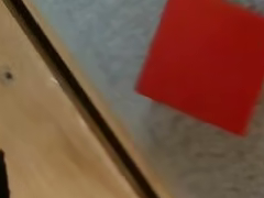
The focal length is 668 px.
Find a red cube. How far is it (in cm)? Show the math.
Position in the image: (210, 57)
Edges: (186, 114), (232, 2)
Apparent span = sqrt((232 - 186)**2 + (114 - 2)**2) = 121 px
True span ~ 4.0 cm
Distance from the camera = focal length * true span / apparent span = 668 * 4.0 / 121 = 22.1 cm
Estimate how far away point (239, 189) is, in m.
0.259
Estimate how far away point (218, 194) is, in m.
0.260
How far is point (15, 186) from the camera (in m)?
0.275
